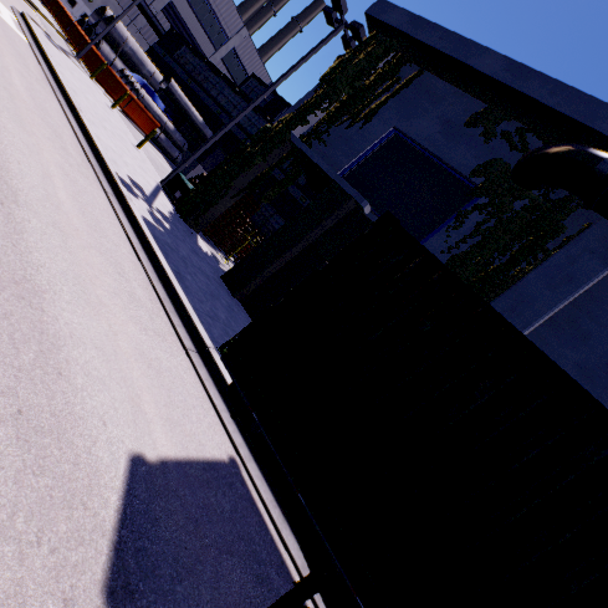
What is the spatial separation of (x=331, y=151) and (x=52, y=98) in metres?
9.05

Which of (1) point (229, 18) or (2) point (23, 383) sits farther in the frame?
(1) point (229, 18)

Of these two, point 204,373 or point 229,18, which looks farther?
point 229,18

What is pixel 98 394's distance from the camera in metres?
4.10

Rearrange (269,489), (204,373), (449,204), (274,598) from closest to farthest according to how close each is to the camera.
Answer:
(274,598), (269,489), (204,373), (449,204)

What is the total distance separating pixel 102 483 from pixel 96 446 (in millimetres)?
354

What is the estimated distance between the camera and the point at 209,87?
32.0 metres

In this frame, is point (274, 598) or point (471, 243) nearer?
point (274, 598)

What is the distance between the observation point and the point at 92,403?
12.9 feet

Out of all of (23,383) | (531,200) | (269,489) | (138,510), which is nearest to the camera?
(23,383)

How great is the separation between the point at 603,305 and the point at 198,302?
938 cm

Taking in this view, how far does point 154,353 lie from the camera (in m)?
5.87

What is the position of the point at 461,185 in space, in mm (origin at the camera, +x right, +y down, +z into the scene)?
(4616, -3557, 12186)

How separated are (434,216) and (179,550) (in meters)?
10.9

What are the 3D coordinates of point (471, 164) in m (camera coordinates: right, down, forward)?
(4.91, -4.18, 12.17)

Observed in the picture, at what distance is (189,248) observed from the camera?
12108mm

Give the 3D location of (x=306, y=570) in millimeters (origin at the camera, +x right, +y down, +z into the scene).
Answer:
(-6, 3475, 5425)

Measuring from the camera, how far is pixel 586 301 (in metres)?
10.1

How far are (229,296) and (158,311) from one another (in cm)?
521

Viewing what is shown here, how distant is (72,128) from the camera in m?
10.6

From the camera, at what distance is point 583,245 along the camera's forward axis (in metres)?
10.1

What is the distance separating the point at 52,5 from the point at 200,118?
14.1 metres

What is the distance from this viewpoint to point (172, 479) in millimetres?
4276
